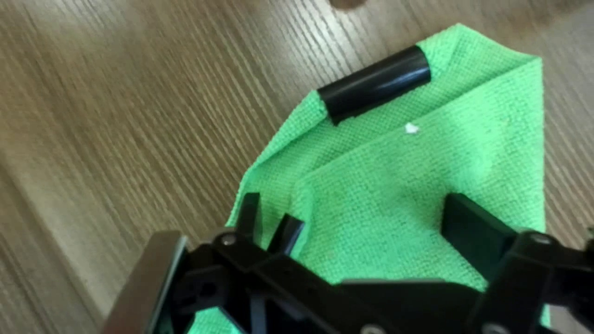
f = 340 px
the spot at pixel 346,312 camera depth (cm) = 7.5
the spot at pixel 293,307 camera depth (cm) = 8.0
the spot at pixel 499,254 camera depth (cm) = 12.2
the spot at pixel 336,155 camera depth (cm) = 16.5
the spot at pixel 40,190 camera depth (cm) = 17.3
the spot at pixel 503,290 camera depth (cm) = 8.6
